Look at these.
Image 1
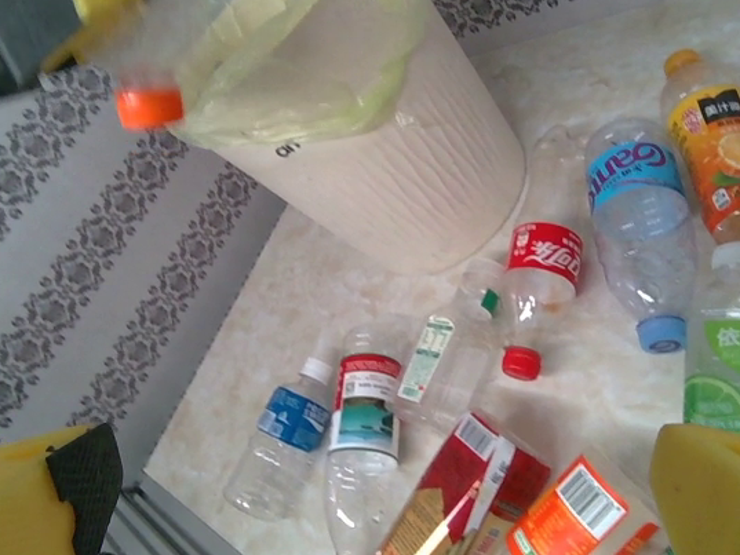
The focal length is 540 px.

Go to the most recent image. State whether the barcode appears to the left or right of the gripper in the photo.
Right
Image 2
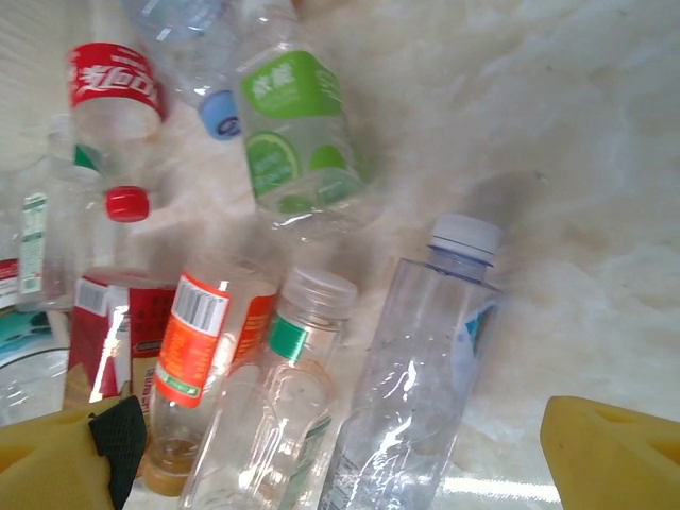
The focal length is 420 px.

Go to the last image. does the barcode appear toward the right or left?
Left
